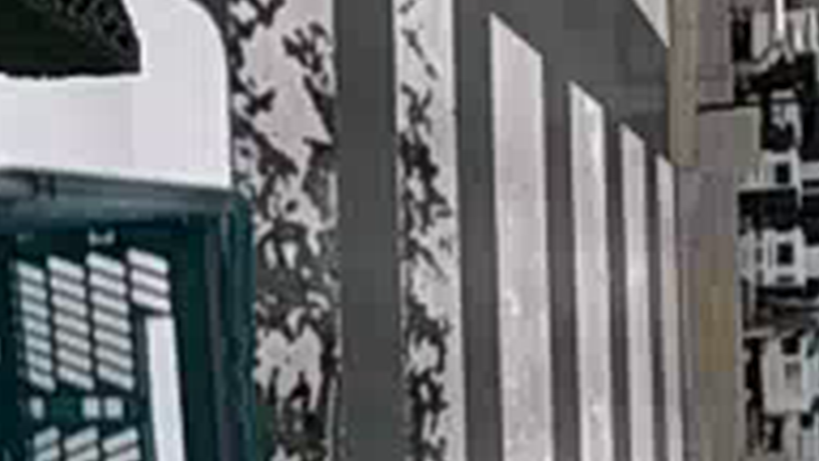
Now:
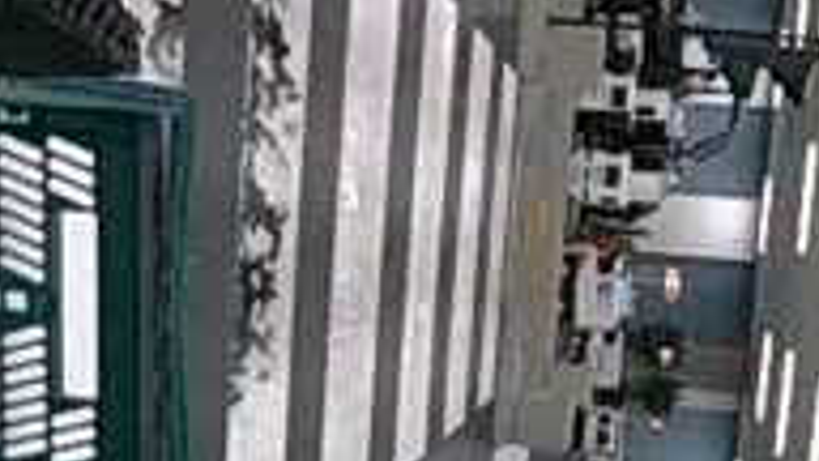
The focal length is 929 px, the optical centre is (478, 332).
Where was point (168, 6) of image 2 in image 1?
[319, 144]
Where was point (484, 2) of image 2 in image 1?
[628, 100]
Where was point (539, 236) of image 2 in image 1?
[715, 323]
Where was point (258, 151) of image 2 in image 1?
[416, 269]
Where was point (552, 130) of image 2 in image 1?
[717, 215]
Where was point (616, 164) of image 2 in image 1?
[788, 241]
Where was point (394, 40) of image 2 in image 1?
[541, 148]
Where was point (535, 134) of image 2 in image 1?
[699, 222]
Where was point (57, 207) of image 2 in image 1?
[140, 315]
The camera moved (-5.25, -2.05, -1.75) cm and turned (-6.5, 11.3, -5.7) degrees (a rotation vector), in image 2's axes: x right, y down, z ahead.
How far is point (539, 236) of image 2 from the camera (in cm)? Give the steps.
Same point in image 1: (715, 323)
Lens distortion: small
Without the rotation = (715, 323) rotated by (6.5, -11.3, 5.7) degrees = (533, 233)
Shift in x = 533 − 539 = -6 px, too small to triangulate
Depth ≈ 728.1 cm
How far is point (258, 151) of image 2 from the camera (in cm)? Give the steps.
Same point in image 1: (416, 269)
Lens distortion: small
Without the rotation = (416, 269) rotated by (6.5, -11.3, 5.7) degrees = (237, 142)
Shift in x = 237 − 258 = -21 px
Pixels from centre = 237 − 478 = -241 px
Depth = (focal length × move right − pixels from centre × move ahead) ÷ shift = (929 × (-5.25) − (-241) × (-1.75)) ÷ (-21) = (-4877.25 − 421.75) ÷ (-21) = -5299 ÷ (-21) = 252.3 cm
